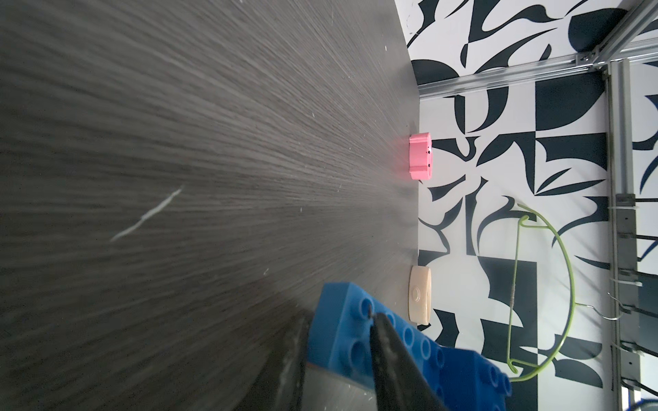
The distance from the camera to the point at (139,350) is 7 cm.
In camera coordinates, the point at (204,109) has a depth of 9 cm.
A straight line from the point at (362,153) to the point at (587,231) would be 67 cm long.
As for the point at (165,206) and the point at (534,283), the farther away is the point at (534,283).
